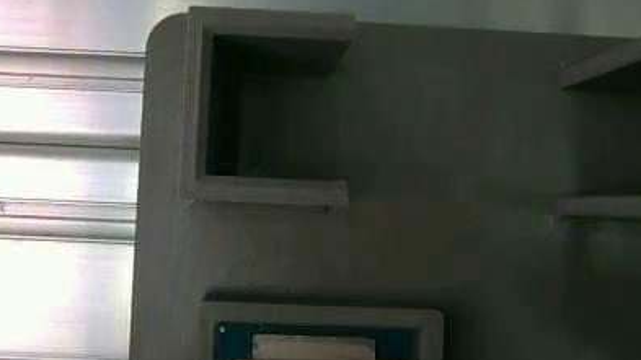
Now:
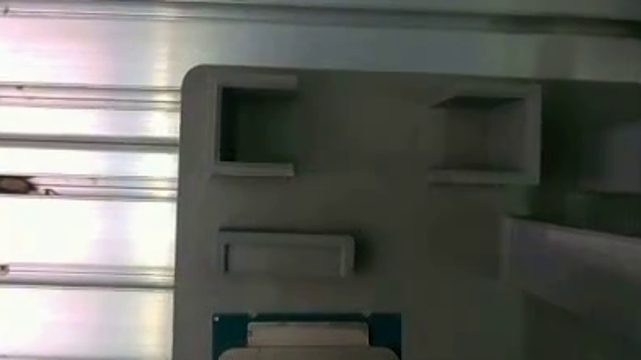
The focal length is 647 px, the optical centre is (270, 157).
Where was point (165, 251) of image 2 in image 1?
[115, 329]
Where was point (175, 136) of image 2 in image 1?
[139, 131]
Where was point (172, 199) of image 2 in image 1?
[129, 239]
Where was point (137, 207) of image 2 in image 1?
[74, 252]
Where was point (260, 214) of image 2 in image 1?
[278, 267]
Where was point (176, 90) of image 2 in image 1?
[141, 57]
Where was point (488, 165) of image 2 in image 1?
out of view
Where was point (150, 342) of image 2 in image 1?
out of view
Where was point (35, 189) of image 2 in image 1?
out of view
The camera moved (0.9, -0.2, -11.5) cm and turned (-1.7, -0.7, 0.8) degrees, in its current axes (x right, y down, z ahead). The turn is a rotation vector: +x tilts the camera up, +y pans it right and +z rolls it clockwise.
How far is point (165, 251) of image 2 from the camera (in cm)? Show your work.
Same point in image 1: (115, 329)
Lens distortion: small
Corrected for the turn = (115, 329) rotated by (1.7, 0.7, -0.8) degrees = (127, 310)
Parallax in y = 310 − 251 = 59 px
Pixels from centre = 310 − 157 = 153 px
Depth = (focal length × move down − pixels from centre × move ahead) ÷ parallax = (647 × (-0.2) − 153 × (-11.5)) ÷ 59 = (-129.4 − (-1759.5)) ÷ 59 = 1630.1 ÷ 59 = 27.6 cm
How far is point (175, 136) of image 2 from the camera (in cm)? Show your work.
Same point in image 1: (139, 131)
Lens distortion: small
Corrected for the turn = (139, 131) rotated by (1.7, 0.7, -0.8) degrees = (147, 114)
Parallax in x = 147 − 175 = -28 px
Pixels from centre = 147 − 270 = -123 px
Depth = (focal length × move right − pixels from centre × move ahead) ÷ parallax = (647 × 0.9 − (-123) × (-11.5)) ÷ (-28) = (582.3 − 1414.5) ÷ (-28) = -832.2 ÷ (-28) = 29.7 cm
